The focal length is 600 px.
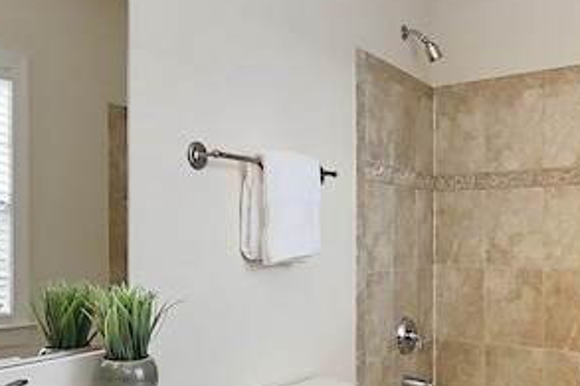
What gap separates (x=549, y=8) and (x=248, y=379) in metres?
2.06

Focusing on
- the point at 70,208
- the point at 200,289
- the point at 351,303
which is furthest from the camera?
the point at 351,303

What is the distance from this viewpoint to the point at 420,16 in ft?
9.42

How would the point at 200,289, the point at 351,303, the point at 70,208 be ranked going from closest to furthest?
1. the point at 70,208
2. the point at 200,289
3. the point at 351,303

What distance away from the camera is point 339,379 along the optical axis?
213 centimetres

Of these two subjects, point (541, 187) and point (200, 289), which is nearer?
point (200, 289)

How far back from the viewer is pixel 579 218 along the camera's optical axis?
99.8 inches

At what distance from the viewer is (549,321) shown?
2555mm

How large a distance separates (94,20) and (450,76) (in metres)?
1.95

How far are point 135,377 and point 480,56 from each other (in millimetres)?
2275

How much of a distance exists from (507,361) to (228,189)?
166 cm

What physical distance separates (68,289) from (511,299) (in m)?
2.04

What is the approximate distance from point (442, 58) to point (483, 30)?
0.22 meters

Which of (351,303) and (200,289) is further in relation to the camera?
(351,303)

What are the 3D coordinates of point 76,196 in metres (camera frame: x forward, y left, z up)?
(1.32, 0.47, -0.01)

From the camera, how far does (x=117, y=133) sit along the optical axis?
55.5 inches

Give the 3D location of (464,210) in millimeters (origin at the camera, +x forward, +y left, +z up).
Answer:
(2820, -819, -92)

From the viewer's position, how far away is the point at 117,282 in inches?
53.8

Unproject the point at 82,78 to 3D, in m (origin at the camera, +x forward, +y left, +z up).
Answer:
(1.36, 0.46, 0.25)

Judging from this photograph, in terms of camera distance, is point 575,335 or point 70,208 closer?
point 70,208

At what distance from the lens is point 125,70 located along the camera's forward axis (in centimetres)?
143

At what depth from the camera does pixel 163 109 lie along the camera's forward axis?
4.98 ft

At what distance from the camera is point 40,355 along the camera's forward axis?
47.9 inches
